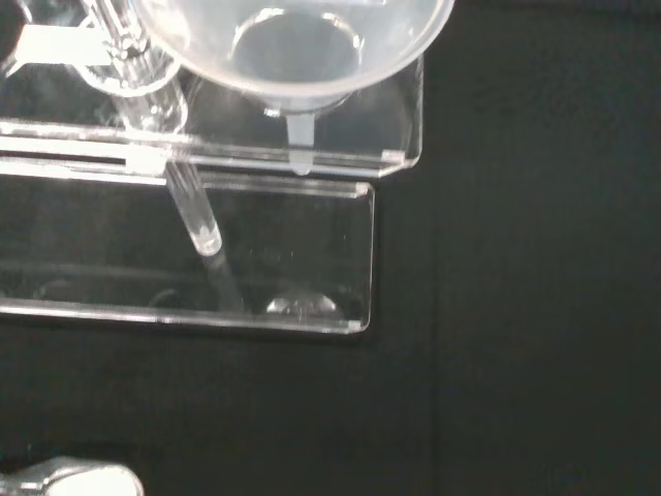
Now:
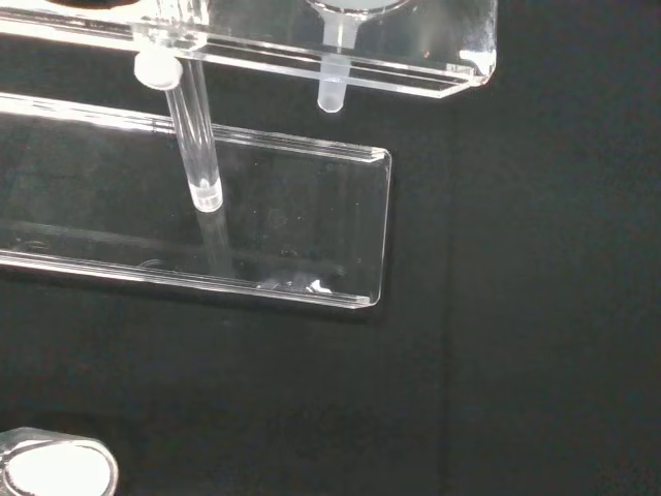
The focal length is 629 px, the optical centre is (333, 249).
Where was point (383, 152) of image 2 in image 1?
[366, 187]
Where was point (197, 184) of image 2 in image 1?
[197, 232]
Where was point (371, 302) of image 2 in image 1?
[362, 326]
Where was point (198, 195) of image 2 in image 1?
[199, 242]
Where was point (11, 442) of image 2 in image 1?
[49, 471]
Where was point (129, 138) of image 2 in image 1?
[136, 191]
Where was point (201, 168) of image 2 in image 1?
[199, 220]
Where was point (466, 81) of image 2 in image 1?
[398, 164]
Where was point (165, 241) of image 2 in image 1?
[173, 282]
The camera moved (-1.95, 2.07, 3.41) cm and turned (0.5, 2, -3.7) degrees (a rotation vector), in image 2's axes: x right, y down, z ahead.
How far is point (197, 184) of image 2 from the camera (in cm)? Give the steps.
Match in image 1: (197, 232)
Lens distortion: small
Without the rotation = (197, 232) rotated by (-0.5, -2, 3.7) degrees = (175, 228)
Disparity in y = 228 - 184 = 44 px
Pixels from centre = 228 - 249 = -21 px
Depth = (focal length * move down - pixels from centre * move ahead) / disparity = (629 * 2.07 - (-21) * 3.41) / 44 = (1302.03 - (-71.61)) / 44 = 1373.64 / 44 = 31.2 cm
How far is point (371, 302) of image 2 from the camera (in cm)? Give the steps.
Match in image 1: (362, 326)
Lens distortion: small
Without the rotation = (362, 326) rotated by (-0.5, -2, 3.7) degrees = (335, 333)
Disparity in x = 335 - 371 = -36 px
Pixels from centre = 335 - 333 = 2 px
Depth = (focal length * move right - pixels from centre * move ahead) / disparity = (629 * (-1.95) - 2 * 3.41) / (-36) = (-1226.55 - 6.82) / (-36) = -1233.37 / (-36) = 34.3 cm
